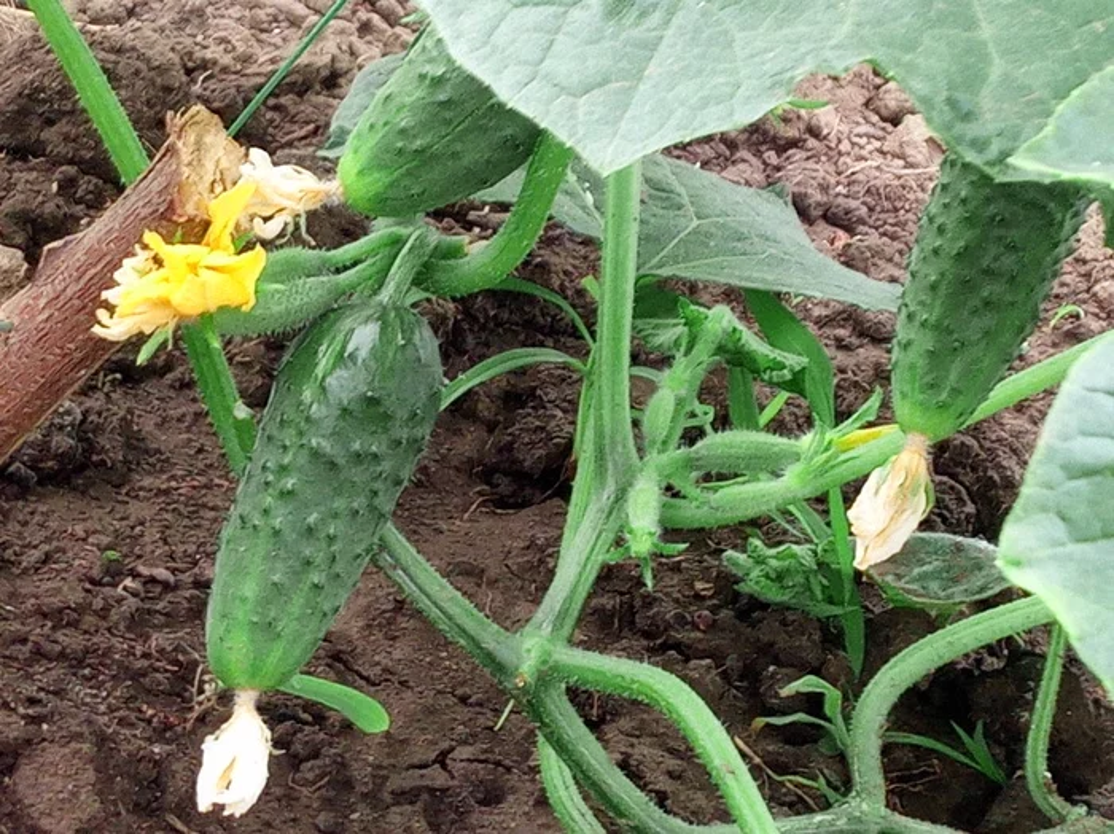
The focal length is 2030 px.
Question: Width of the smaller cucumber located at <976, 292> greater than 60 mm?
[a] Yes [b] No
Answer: b

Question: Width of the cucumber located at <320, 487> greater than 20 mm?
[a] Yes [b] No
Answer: a

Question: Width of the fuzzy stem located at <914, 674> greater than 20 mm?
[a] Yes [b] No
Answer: b

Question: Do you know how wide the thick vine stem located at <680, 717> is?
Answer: 9 mm.

